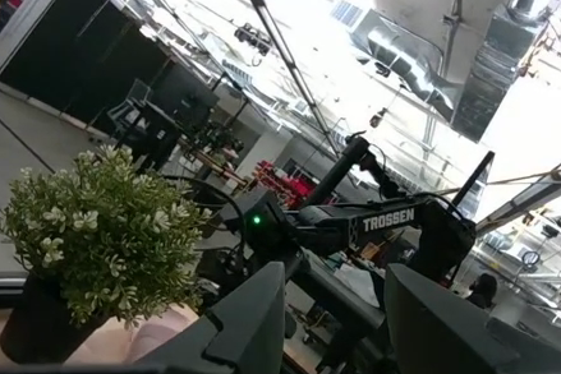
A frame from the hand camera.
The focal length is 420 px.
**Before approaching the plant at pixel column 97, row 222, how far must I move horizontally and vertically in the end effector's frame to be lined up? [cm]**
18.3cm to the left, 7.7cm down

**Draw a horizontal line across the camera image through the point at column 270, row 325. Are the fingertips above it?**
yes

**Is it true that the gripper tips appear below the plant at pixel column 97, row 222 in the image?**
yes

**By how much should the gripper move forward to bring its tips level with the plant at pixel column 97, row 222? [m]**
around 0.231m

